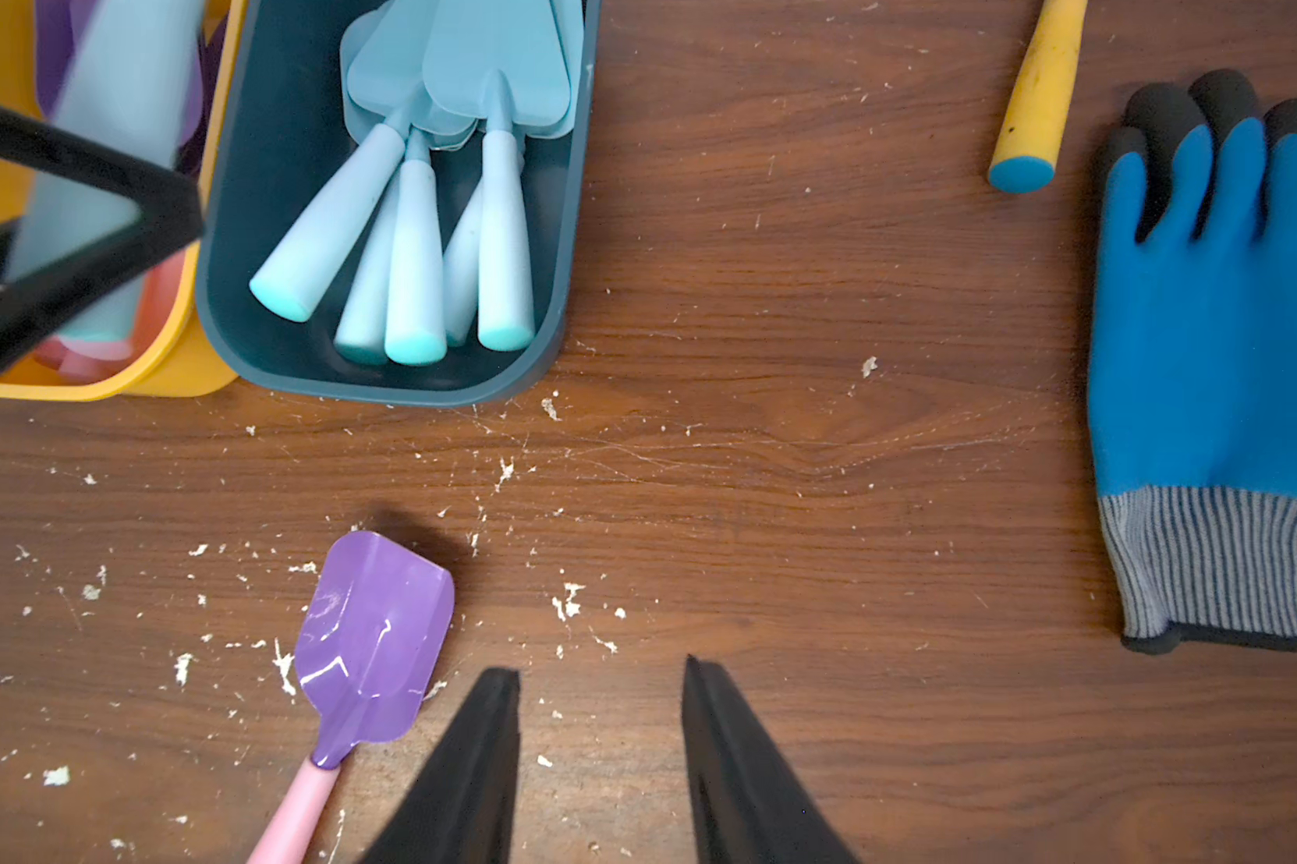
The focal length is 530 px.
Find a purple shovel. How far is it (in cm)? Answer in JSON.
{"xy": [373, 632], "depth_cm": 24.4}
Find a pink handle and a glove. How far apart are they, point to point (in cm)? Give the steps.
Pink handle: pixel (317, 784), depth ≈ 24.5 cm
Glove: pixel (1200, 284), depth ≈ 23.8 cm
Difference in the image plane ≈ 45.9 cm
Depth difference = 24.5 - 23.8 = 0.7 cm
Straight-line distance = sqrt(difference in the image plane^2 + depth difference^2) = sqrt(45.9^2 + 0.7^2) = 45.9 cm
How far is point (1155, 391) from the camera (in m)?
0.234
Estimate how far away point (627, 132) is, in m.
0.296
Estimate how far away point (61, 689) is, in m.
0.275
